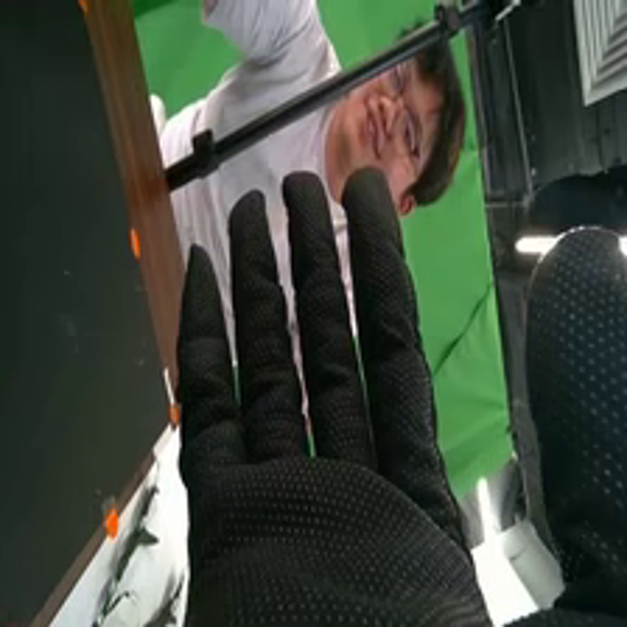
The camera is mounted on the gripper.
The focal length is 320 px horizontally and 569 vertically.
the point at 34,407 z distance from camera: 18.5 cm.
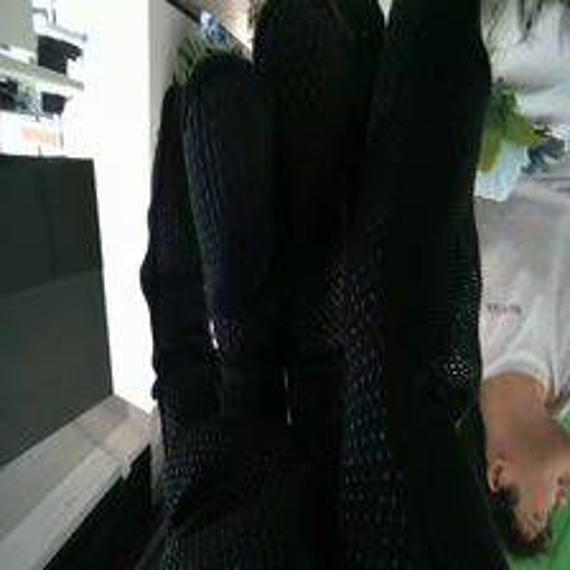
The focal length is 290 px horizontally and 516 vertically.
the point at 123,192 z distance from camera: 251.4 cm.
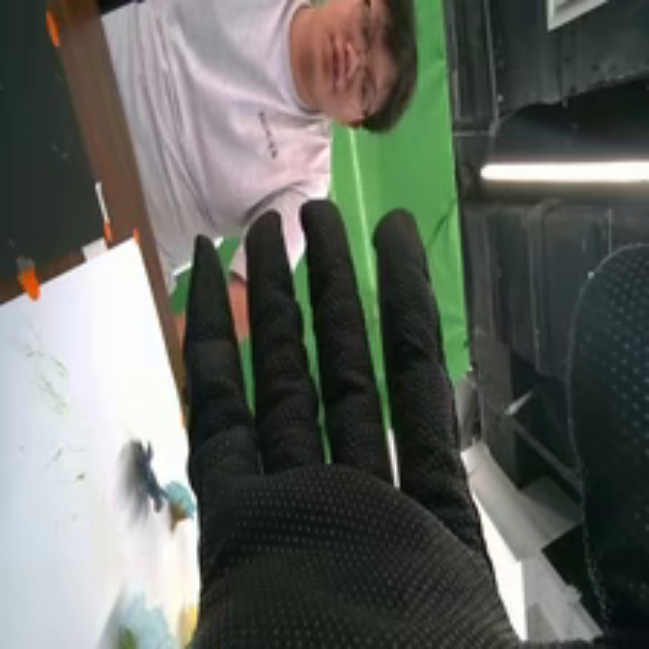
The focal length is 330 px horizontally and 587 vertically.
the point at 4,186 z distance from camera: 21.2 cm.
